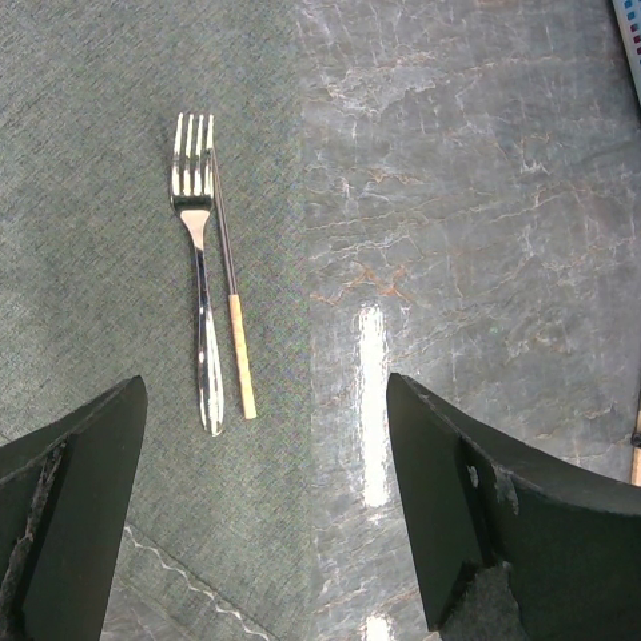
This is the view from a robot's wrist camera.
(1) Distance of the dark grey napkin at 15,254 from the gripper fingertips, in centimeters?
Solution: 20.0 centimeters from the fingertips.
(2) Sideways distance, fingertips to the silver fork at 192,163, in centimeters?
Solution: From here, 4.6 centimeters left.
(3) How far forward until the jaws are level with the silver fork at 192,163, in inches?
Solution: Looks like 7.8 inches.
